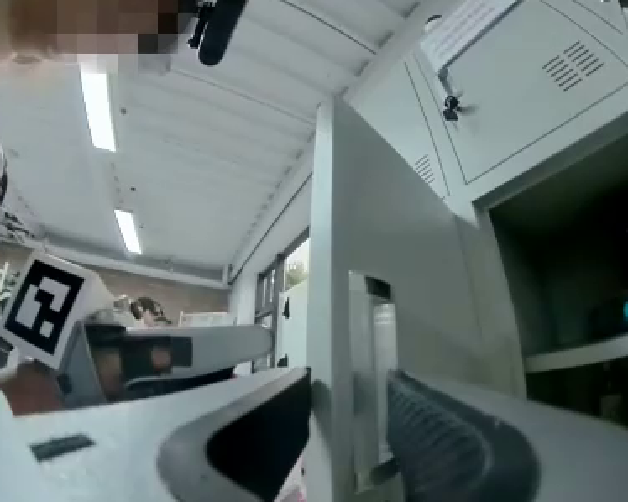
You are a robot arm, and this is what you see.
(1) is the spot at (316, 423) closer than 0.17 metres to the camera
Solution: Yes
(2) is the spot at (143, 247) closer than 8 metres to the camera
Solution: Yes
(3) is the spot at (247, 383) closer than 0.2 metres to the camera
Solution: Yes
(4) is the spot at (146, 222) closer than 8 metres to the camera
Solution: Yes
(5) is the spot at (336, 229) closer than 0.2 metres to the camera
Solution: Yes
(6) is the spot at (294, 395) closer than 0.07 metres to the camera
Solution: No
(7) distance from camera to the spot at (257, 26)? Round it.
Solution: 1.22 metres
